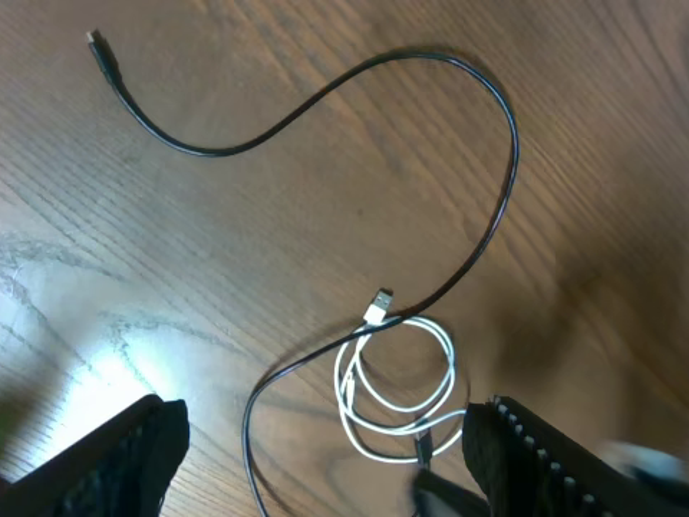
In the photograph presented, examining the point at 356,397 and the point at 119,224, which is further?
the point at 356,397

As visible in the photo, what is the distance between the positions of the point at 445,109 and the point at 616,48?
152 mm

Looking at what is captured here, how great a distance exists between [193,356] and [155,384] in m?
0.04

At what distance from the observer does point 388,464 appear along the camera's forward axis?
16.38 inches

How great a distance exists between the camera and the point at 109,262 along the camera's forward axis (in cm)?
32.5

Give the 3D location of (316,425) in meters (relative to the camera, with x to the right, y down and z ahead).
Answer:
(-0.024, 0.141, 0.392)

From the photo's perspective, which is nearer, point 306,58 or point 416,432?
point 306,58

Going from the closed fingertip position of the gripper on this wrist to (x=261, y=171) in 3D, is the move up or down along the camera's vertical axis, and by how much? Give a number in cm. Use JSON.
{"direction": "up", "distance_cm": 9.6}

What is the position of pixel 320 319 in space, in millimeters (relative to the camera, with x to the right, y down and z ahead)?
(-19, 48, 371)

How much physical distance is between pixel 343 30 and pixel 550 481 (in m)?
0.32

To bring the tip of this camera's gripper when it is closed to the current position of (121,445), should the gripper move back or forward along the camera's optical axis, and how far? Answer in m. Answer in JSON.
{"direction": "back", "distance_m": 0.021}

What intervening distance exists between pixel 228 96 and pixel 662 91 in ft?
1.16

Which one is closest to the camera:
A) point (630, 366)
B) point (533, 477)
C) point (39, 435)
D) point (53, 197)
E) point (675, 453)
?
point (533, 477)

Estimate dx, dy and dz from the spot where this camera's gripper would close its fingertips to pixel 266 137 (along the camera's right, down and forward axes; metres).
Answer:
(-0.052, -0.120, 0.234)

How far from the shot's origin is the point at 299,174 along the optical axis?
0.34 metres

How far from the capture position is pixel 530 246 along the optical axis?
39.8 cm

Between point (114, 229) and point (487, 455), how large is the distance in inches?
11.83

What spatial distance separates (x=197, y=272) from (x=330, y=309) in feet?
0.35

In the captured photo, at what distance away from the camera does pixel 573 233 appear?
0.41 meters

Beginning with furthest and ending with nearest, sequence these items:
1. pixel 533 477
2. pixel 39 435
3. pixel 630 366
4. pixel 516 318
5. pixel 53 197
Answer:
pixel 630 366, pixel 516 318, pixel 39 435, pixel 53 197, pixel 533 477

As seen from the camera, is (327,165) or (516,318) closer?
(327,165)

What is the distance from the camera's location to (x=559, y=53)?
14.40 inches

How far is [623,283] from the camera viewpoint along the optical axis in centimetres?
42.9

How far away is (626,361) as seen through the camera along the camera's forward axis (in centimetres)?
45.0

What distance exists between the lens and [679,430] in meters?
0.48

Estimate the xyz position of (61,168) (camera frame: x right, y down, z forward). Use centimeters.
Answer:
(-19.1, -6.0, 30.5)

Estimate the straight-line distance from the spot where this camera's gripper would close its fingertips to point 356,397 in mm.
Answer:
310
